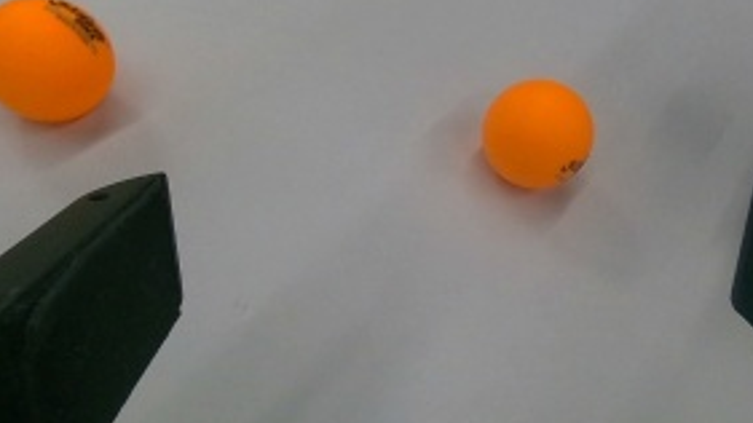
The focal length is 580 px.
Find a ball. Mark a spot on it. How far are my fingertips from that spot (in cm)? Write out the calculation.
Where the fingertips would meet: at (446, 220), depth ≈ 11.2 cm
Ball: at (44, 49), depth ≈ 17.6 cm
Forward = object depth - fingertip depth = 17.6 - 11.2 = 6.4 cm
Right of the fingertips ≈ -11.6 cm
Down from the fingertips ≈ -4.8 cm
Total distance = sqrt(forward^2 + right^2 + down^2) = sqrt(6.4^2 + (-11.6)^2 + (-4.8)^2) = 14.1 cm
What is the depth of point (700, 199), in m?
0.243
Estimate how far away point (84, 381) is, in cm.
6.8
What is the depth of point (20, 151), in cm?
19.1
